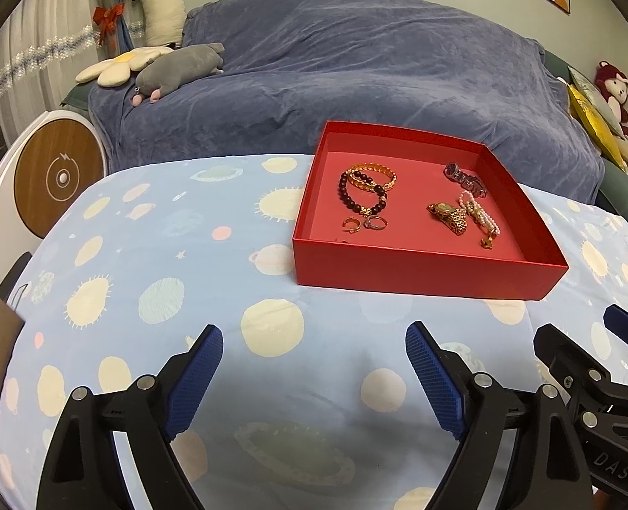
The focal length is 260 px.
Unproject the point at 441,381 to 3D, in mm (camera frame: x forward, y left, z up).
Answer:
(71, -41, -41)

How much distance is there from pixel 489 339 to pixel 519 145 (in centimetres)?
86.0

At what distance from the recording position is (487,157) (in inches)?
11.75

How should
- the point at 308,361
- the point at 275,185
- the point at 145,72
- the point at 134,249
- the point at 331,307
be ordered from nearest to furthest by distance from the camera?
the point at 308,361, the point at 331,307, the point at 134,249, the point at 275,185, the point at 145,72

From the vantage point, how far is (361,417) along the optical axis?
0.137 meters

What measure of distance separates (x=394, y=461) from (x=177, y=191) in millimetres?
362

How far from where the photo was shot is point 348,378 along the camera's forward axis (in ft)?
0.509

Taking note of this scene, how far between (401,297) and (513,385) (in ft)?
0.395

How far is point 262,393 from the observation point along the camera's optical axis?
148 millimetres

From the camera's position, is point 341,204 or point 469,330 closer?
point 469,330

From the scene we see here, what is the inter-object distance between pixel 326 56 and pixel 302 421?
47.00 inches

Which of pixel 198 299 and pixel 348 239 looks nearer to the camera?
pixel 198 299

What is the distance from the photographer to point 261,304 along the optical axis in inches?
7.64

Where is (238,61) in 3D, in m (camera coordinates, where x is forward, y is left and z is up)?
(0.979, 0.364, 0.939)

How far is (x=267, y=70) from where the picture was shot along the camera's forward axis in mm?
896

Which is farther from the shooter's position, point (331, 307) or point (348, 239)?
point (348, 239)

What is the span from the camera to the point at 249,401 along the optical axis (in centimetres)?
14.4

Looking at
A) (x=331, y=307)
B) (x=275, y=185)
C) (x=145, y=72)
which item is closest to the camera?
(x=331, y=307)

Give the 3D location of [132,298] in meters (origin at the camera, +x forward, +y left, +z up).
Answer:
(0.194, 0.164, -0.039)

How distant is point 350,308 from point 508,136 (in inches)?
34.89

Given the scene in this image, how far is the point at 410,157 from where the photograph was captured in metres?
0.346

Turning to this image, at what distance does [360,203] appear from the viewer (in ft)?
0.909

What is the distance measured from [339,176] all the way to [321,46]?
0.965 meters
